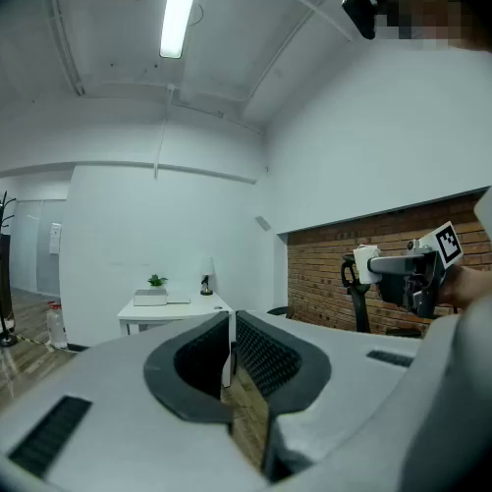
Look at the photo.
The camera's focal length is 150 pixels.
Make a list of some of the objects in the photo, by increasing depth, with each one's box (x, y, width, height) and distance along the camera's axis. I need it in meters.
- white box: [134, 288, 33, 18]; 1.039 m
- white box: [167, 292, 24, 12]; 1.187 m
- black chair: [267, 306, 28, 13]; 1.304 m
- green potted plant: [147, 274, 21, 14]; 1.322 m
- white table lamp: [200, 257, 14, 39]; 1.491 m

